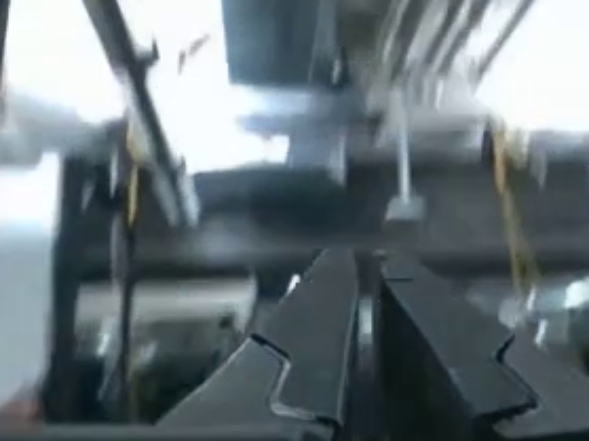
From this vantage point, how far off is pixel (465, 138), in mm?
Roughly 4724 mm
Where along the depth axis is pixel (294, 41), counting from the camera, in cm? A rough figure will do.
Roughly 320 cm
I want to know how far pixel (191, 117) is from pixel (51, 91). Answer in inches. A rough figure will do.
Roughly 30 in
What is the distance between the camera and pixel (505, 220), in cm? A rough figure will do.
Roughly 461 cm
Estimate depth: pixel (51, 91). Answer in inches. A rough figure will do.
Roughly 148 in
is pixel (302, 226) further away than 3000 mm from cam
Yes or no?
Yes
